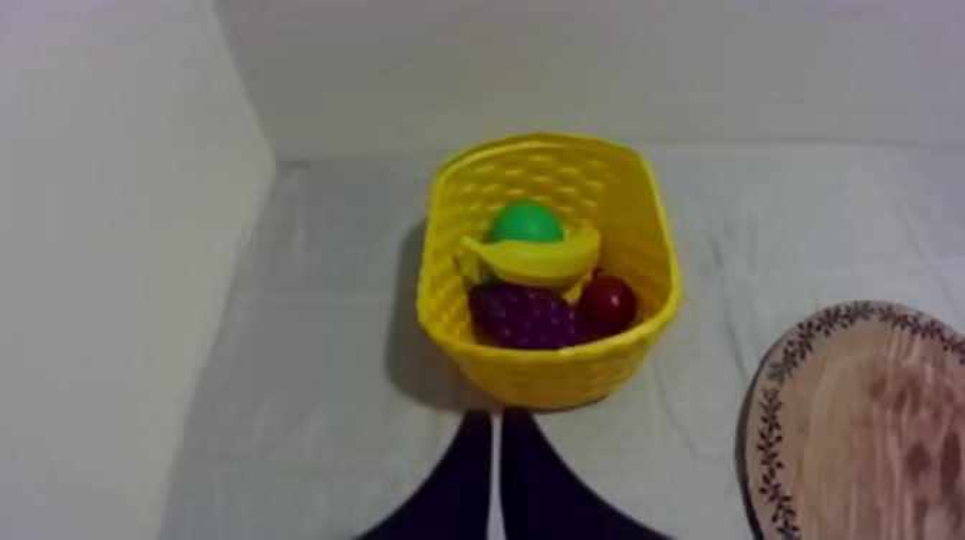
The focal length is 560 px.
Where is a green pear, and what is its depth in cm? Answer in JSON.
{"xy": [524, 223], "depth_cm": 48.9}
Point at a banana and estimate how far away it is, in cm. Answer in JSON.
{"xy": [534, 259], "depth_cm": 44.7}
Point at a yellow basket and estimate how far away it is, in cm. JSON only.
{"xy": [553, 372], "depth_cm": 36.2}
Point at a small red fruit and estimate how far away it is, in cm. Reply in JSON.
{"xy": [609, 305], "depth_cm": 45.7}
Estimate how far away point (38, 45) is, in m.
0.291
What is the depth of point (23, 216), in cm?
28.8
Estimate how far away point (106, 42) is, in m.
0.376
